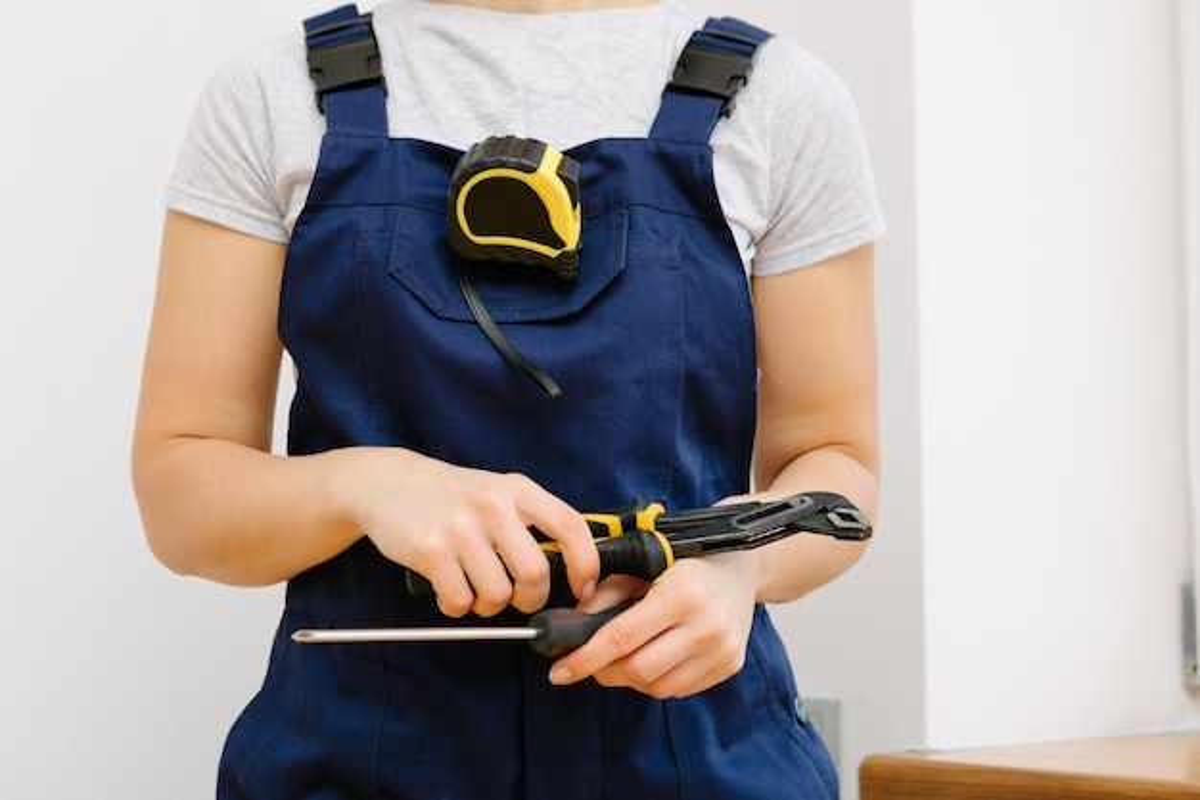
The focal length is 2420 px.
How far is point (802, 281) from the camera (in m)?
1.564
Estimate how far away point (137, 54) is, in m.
1.922
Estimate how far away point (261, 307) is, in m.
1.521
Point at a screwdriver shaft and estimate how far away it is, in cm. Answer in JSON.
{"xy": [411, 634], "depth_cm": 127.2}
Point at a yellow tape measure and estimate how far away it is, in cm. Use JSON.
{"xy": [516, 204], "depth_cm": 142.3}
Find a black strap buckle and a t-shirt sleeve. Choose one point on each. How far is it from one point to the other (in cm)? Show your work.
Black strap buckle: pixel (344, 58), depth ≈ 153.1 cm
T-shirt sleeve: pixel (815, 171), depth ≈ 156.5 cm
Gap in the image plane ≈ 30.9 cm
Depth gap = 156.5 − 153.1 = 3.4 cm
Straight-line distance = √(gap in the image plane² + depth gap²) = √(30.9² + 3.4²) = 31.1 cm
